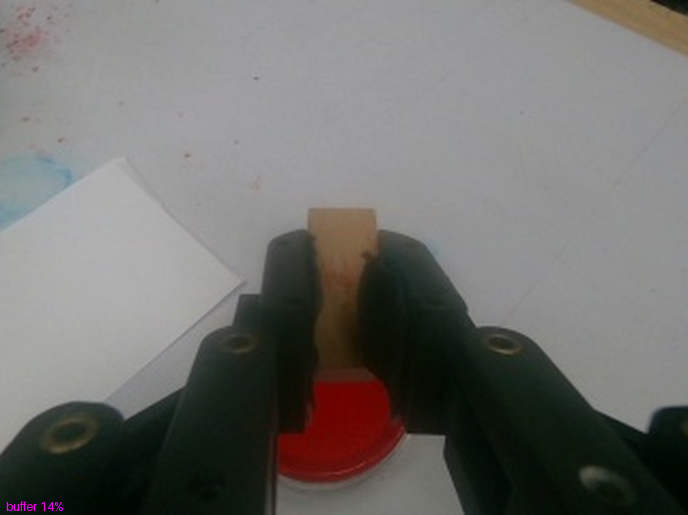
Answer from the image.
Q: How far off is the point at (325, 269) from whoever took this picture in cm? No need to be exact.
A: Looks like 10 cm.
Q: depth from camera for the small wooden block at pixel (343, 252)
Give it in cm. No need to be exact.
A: Around 11 cm.
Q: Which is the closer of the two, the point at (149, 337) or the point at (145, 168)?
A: The point at (149, 337) is closer.
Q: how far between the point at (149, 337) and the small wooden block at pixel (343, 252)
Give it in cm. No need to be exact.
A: ~13 cm
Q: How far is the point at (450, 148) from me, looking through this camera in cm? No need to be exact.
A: Roughly 27 cm from the viewpoint.
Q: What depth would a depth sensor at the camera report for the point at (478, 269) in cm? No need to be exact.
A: I'd estimate 23 cm.
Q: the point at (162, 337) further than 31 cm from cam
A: no
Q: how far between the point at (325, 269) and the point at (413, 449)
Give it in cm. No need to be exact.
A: I'd say 11 cm.
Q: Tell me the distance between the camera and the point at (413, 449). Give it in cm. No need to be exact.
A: The camera is 18 cm from the point at (413, 449).
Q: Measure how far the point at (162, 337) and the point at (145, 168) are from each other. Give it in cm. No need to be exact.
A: I get 10 cm.
